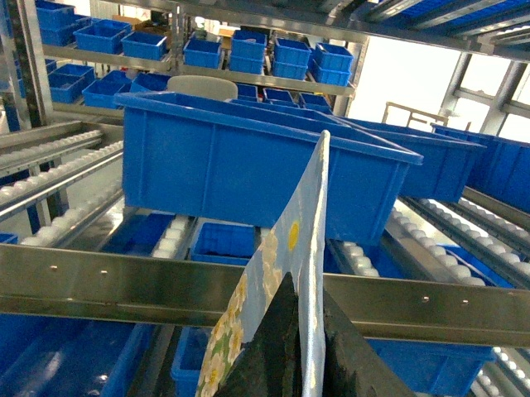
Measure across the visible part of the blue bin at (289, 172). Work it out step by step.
Physical size ≈ 44.7 cm
Edges: (124, 144), (399, 191)
Size in pixels = sqrt((399 - 124)^2 + (191 - 144)^2) = 279 px
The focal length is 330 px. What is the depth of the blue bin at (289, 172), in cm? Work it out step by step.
Depth = focal length * physical size / size in pixels = 330 * 44.7 / 279 = 52.9 cm
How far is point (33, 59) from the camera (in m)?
0.974
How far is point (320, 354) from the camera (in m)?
0.071
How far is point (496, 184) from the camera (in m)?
1.006
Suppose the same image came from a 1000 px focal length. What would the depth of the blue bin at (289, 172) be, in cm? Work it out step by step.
Depth = focal length * physical size / size in pixels = 1000 * 44.7 / 279 = 160.2 cm
